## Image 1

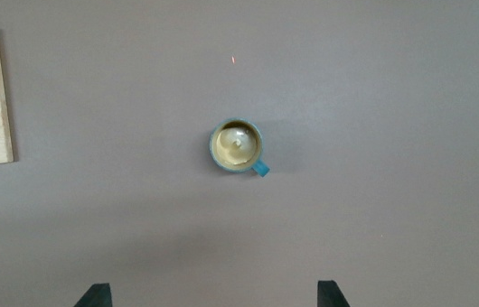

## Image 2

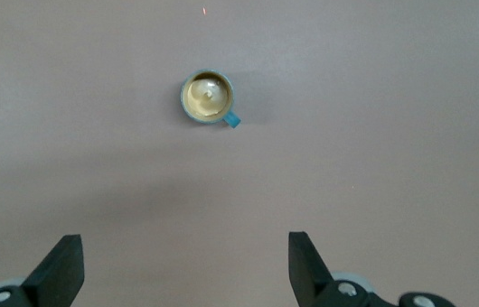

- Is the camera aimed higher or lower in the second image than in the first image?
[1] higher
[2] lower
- 2
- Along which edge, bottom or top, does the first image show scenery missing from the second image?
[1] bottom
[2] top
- 2
